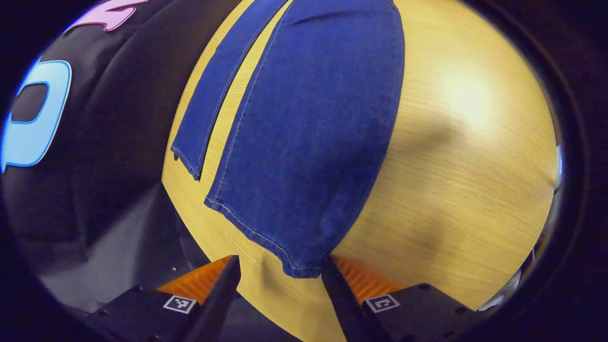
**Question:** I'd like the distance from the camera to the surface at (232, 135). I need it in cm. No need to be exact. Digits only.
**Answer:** 23

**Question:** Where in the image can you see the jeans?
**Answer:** (317, 135)

